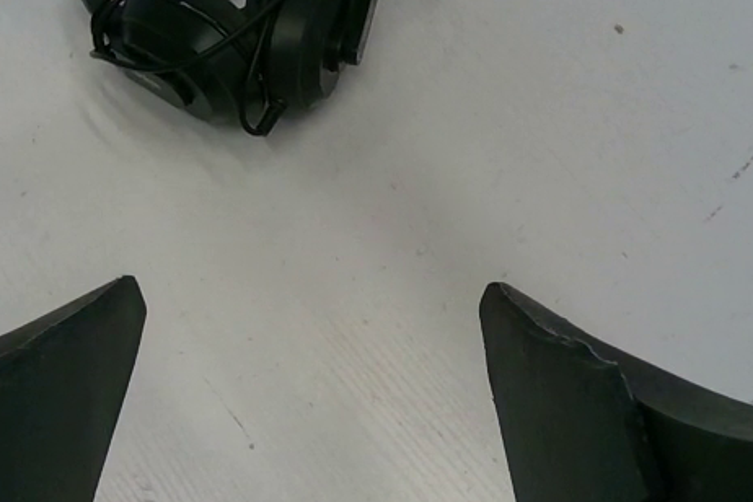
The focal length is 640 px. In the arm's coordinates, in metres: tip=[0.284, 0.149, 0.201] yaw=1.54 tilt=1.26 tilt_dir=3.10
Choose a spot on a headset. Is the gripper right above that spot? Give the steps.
Headset: pixel (227, 62)
Going straight down, the gripper lands at: (306, 393)
Offset right in the picture ≈ -0.043 m
Offset up in the picture ≈ 0.147 m
Picture right, in the arm's axes = (cos(yaw), sin(yaw)) = (cos(1.54), sin(1.54)) = (0.031, 1.000)
Picture up, in the arm's axes = (-sin(yaw), cos(yaw)) = (-1.000, 0.031)
Move = offset right * picture right + offset up * picture up = -0.043 * (0.031, 1.000) + 0.147 * (-1.000, 0.031) = (-0.148, -0.038) m
Goal = tip + move = (0.284, 0.149) + (-0.148, -0.038) = (0.136, 0.111) m
Distance to move = sqrt((-0.148)^2 + (-0.038)^2) = 0.153 m
Lined up (within 0.02 m)? 0.153 >= 0.02, so no
